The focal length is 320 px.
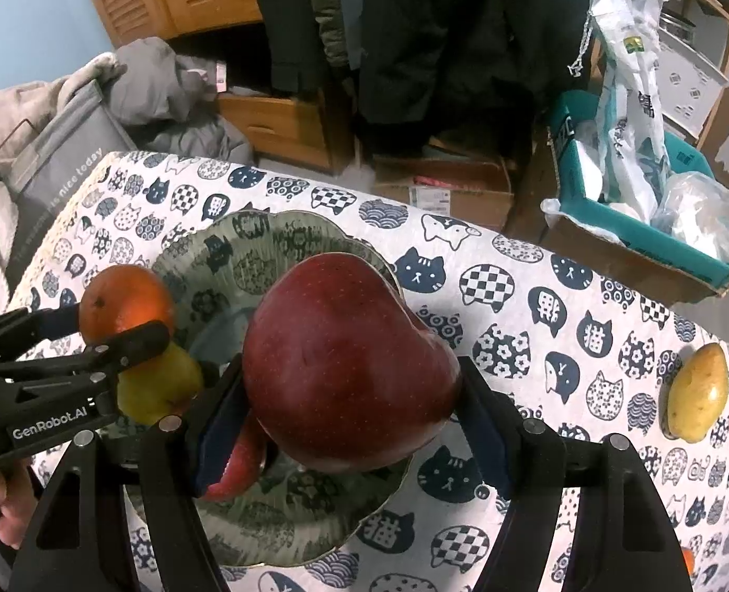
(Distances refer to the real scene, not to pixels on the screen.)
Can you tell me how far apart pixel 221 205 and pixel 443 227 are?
207 millimetres

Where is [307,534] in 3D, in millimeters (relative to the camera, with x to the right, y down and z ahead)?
(-35, 158, 168)

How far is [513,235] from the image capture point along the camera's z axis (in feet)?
1.764

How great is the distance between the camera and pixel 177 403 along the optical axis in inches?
7.22

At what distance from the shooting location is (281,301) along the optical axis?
87mm

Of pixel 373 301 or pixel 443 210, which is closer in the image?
pixel 373 301

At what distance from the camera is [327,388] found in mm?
75

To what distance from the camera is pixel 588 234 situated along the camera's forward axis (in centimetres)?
32.0

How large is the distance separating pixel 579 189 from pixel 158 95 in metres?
0.766

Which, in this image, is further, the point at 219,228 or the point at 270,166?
the point at 270,166

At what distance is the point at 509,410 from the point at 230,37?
966 millimetres

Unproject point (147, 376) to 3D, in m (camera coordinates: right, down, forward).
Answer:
(-0.141, 0.055, 0.172)

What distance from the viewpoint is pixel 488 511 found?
0.518ft

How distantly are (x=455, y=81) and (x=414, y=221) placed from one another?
32.8 centimetres

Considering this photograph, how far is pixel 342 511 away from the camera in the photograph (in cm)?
16.9

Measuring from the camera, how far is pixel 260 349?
83mm

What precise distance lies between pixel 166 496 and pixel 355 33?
477 mm

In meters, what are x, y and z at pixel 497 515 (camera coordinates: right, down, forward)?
(0.085, 0.140, 0.157)

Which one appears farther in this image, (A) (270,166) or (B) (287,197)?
(A) (270,166)

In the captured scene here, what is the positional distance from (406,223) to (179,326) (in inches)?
8.53

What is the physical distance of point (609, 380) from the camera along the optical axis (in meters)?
0.191

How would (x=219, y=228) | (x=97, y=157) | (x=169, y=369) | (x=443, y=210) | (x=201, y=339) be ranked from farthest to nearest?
(x=443, y=210) → (x=97, y=157) → (x=219, y=228) → (x=201, y=339) → (x=169, y=369)

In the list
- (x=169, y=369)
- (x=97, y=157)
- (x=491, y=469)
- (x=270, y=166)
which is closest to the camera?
(x=491, y=469)
